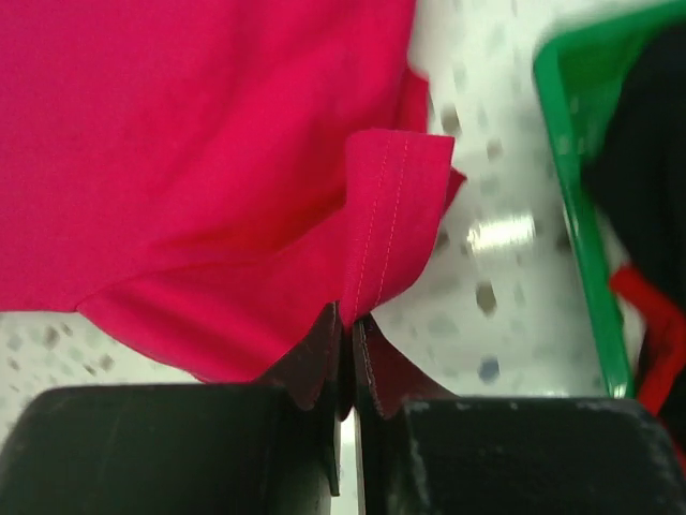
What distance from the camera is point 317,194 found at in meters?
0.30

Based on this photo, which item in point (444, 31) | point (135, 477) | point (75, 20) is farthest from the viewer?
point (75, 20)

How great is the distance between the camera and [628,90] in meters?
0.16

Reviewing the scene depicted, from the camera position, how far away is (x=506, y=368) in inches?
10.39

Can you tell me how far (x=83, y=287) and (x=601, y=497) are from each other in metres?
0.39

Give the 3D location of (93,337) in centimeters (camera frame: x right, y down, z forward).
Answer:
(-22.3, 6.3, 36.1)

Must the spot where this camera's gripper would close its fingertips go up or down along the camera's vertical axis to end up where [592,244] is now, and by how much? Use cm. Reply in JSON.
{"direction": "up", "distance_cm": 2.7}

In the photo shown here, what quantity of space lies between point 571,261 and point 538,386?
3.14 inches

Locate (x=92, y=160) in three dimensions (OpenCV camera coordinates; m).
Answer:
(-0.214, -0.086, 0.345)

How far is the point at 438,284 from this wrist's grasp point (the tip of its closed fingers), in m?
0.14

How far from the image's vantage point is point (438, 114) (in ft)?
0.94

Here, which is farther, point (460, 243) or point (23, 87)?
point (23, 87)

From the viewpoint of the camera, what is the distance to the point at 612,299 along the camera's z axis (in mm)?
194

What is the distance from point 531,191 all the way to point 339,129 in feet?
0.44

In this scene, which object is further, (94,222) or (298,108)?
(94,222)

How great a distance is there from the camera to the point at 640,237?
16.0 centimetres

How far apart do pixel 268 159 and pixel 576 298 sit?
0.724 ft

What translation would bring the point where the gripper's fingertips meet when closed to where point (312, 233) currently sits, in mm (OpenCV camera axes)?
(-26, -39, 146)

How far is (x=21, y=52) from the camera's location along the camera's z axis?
359 mm

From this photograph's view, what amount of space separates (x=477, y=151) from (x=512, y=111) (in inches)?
1.33

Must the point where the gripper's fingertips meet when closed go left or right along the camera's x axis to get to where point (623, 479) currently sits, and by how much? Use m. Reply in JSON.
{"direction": "right", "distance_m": 0.021}

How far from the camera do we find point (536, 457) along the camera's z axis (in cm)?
3.0

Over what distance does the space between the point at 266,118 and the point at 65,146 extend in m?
0.19

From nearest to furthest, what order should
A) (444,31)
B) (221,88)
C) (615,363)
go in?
(615,363) → (444,31) → (221,88)

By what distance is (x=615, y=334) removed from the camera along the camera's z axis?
0.19 m

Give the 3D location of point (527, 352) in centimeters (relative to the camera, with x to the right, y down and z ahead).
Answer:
(11.0, 5.5, 26.1)
